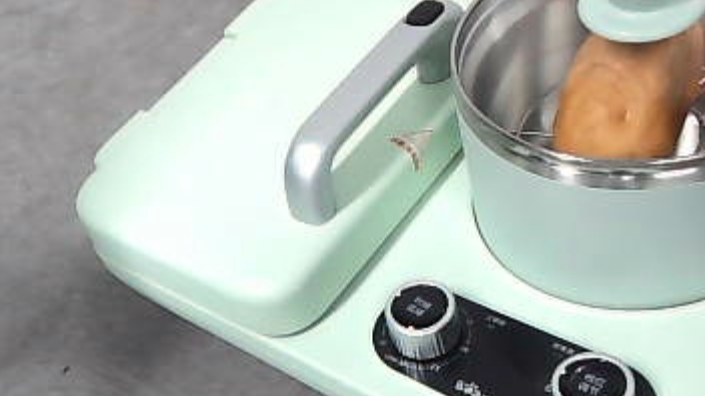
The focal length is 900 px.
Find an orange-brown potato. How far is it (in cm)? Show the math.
Pixel: (629, 95)
Opposite edges: (561, 90), (699, 90)
Size in pixels = 699 - 561 = 138 px
Actual size ≈ 6.0 cm
Depth = focal length * actual size / size in pixels = 900 * 6.0 / 138 = 39.1 cm
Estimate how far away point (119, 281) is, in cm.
57.6
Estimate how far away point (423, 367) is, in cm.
41.3
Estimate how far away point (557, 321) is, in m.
0.41
